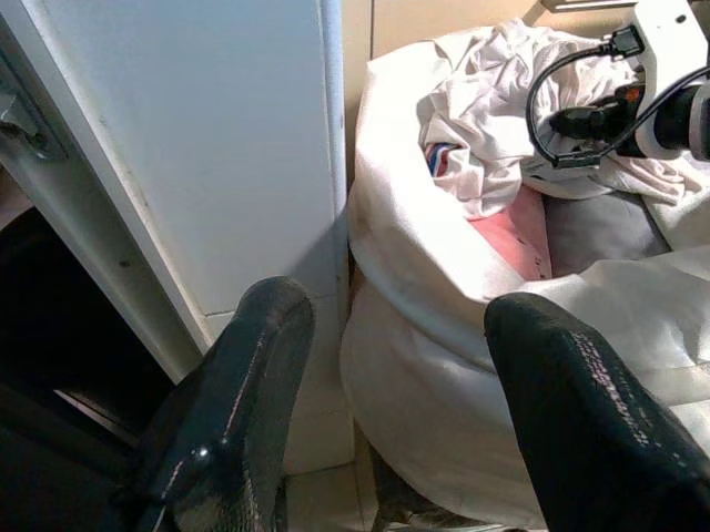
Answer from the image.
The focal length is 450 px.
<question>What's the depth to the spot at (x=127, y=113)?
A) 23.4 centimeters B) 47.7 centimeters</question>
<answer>A</answer>
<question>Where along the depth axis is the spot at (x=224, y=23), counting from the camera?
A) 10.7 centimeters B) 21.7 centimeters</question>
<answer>B</answer>
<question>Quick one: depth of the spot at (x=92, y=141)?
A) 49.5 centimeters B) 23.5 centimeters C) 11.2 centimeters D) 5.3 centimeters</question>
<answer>B</answer>
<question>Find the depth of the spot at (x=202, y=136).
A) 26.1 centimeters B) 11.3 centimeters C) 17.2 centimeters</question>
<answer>A</answer>
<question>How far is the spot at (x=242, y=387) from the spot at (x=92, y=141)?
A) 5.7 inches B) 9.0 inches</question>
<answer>B</answer>
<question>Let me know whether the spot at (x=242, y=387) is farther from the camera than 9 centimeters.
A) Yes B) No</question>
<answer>B</answer>
